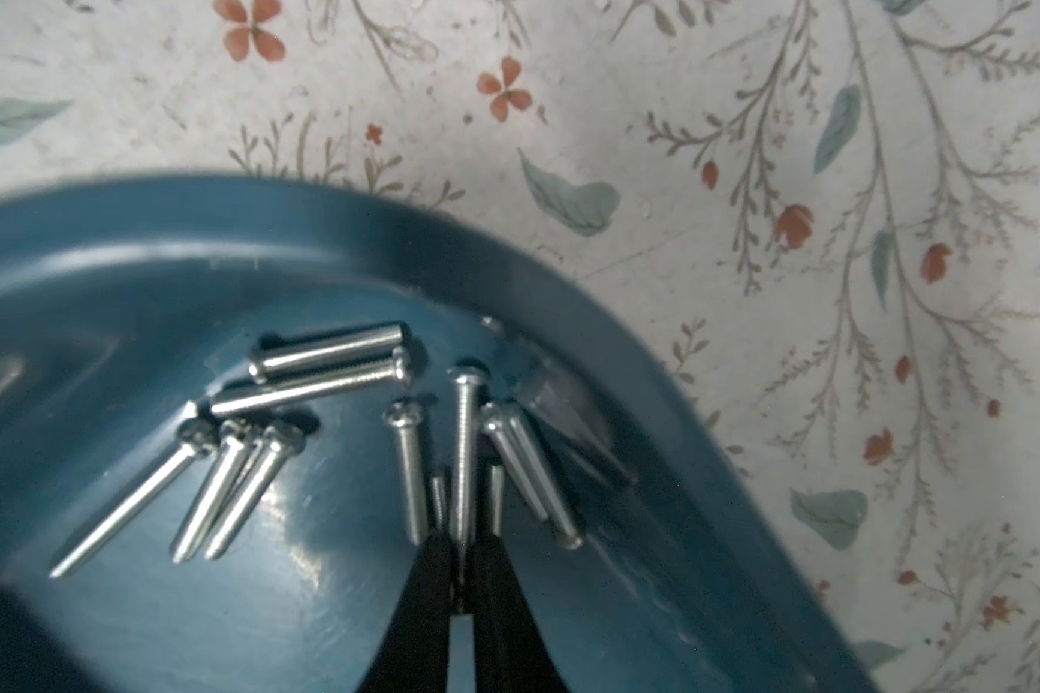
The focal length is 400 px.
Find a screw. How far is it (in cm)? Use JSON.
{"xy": [246, 399], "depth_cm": 8.6}
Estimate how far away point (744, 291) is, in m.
0.114
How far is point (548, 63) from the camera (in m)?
0.094
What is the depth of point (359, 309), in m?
0.089
